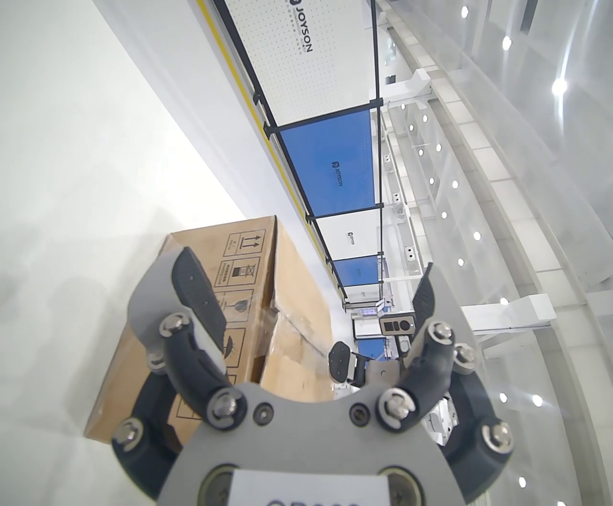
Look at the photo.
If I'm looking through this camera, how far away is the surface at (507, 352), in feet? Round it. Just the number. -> 17
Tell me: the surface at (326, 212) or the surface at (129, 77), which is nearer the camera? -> surface at (129, 77)
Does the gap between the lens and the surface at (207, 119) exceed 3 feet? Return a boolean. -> True
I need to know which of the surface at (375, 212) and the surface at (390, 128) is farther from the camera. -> surface at (390, 128)
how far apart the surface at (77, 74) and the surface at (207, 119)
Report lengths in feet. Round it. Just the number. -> 5
